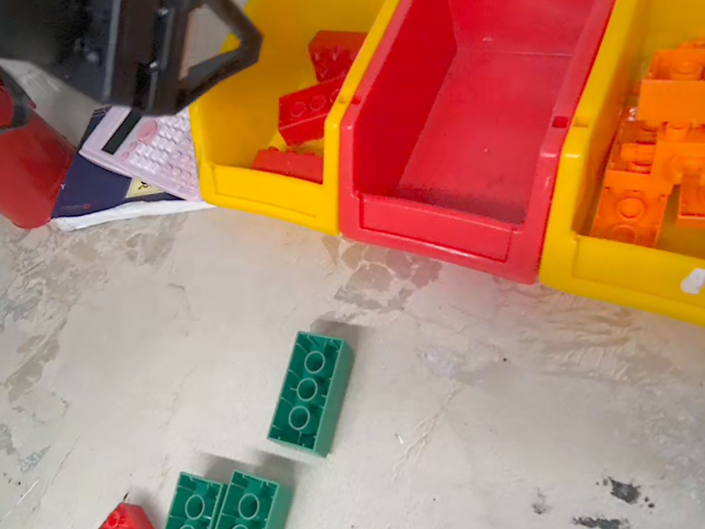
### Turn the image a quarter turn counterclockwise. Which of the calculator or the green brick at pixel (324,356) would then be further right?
the green brick

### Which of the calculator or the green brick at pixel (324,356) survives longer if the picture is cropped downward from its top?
the green brick

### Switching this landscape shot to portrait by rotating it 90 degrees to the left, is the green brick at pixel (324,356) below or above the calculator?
above

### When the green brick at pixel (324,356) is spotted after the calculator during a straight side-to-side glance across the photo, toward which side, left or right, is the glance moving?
right

